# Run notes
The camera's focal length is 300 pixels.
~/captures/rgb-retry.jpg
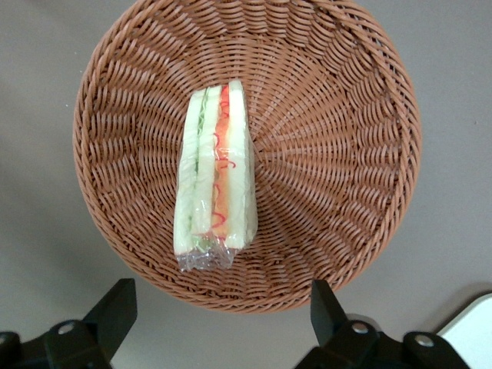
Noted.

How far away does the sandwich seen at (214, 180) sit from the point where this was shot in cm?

20.8 cm

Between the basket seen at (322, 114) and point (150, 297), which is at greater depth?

point (150, 297)

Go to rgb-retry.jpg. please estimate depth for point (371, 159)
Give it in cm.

26.5 cm

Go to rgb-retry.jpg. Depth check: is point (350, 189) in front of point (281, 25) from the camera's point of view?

no

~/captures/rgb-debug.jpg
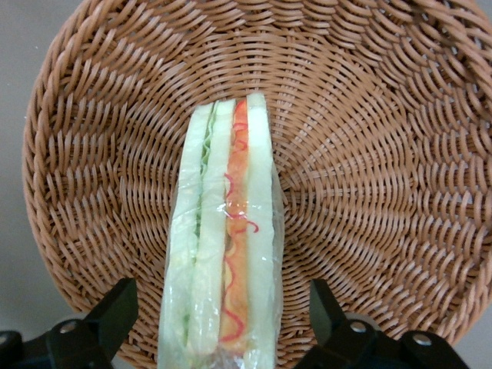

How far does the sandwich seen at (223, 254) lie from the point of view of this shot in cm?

13.3 cm

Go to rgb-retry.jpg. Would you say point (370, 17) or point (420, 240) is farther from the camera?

point (420, 240)

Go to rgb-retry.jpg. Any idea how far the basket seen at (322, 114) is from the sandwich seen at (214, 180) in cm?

12.7 cm

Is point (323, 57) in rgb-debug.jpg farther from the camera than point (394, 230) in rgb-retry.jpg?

no

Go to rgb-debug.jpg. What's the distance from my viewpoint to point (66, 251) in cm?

19.9 cm

